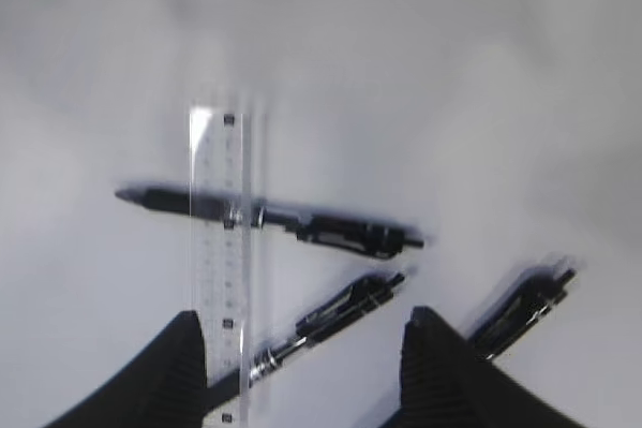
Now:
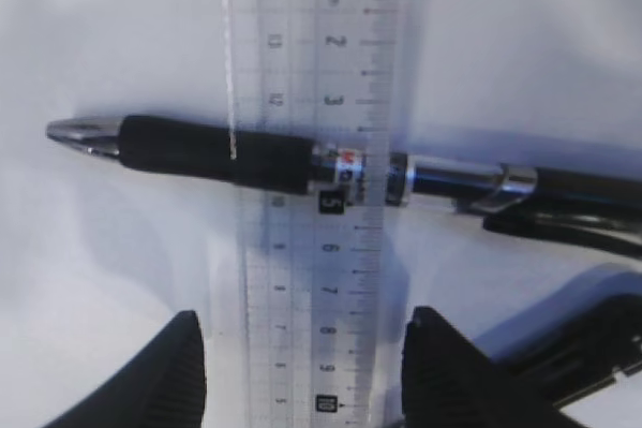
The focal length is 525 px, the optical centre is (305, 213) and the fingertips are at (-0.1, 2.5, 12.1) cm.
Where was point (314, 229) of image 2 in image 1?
[221, 235]
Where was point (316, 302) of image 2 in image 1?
[222, 269]
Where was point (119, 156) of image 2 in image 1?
[144, 204]
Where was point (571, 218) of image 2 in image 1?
[331, 235]
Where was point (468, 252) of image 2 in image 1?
[294, 251]
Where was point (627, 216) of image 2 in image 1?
[354, 234]
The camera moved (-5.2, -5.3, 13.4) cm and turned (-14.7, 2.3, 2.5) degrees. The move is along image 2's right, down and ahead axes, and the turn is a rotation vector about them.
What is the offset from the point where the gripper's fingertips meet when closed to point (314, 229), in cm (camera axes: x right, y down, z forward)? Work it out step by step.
Match in image 1: (221, 235)
Lens distortion: small
Corrected for the turn = (221, 235) rotated by (14.7, -2.3, -2.5) degrees = (195, 102)
Disparity in y = 102 - 229 = -127 px
Pixels from centre = 102 - 213 = -111 px
Depth = (focal length * move down - pixels from centre * move ahead) / disparity = (525 * (-5.3) - (-111) * 13.4) / (-127) = (-2782.5 - (-1487.4)) / (-127) = -1295.1 / (-127) = 10.2 cm
Right of the camera = (x - centre x) * depth / focal length = (314 - 305) * 10.2 / 525 = 0.2 cm
Down from the camera = (y - centre y) * depth / focal length = (229 - 213) * 10.2 / 525 = 0.3 cm
Offset = (right, down, depth) - fingertips = (0.2, 0.3, 10.2) - (-0.1, 2.5, 12.1) = (0.3, -2.2, -1.9) cm
Between the fingers? no
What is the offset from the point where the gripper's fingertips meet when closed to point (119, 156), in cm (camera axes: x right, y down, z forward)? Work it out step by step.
Match in image 1: (144, 204)
Lens distortion: small
Corrected for the turn = (144, 204) rotated by (14.7, -2.3, -2.5) degrees = (111, 73)
Disparity in y = 73 - 156 = -83 px
Pixels from centre = 73 - 213 = -140 px
Depth = (focal length * move down - pixels from centre * move ahead) / disparity = (525 * (-5.3) - (-140) * 13.4) / (-83) = (-2782.5 - (-1876)) / (-83) = -906.5 / (-83) = 10.9 cm
Right of the camera = (x - centre x) * depth / focal length = (119 - 305) * 10.9 / 525 = -3.9 cm
Down from the camera = (y - centre y) * depth / focal length = (156 - 213) * 10.9 / 525 = -1.2 cm
Offset = (right, down, depth) - fingertips = (-3.9, -1.2, 10.9) - (-0.1, 2.5, 12.1) = (-3.8, -3.7, -1.2) cm
Between the fingers? no
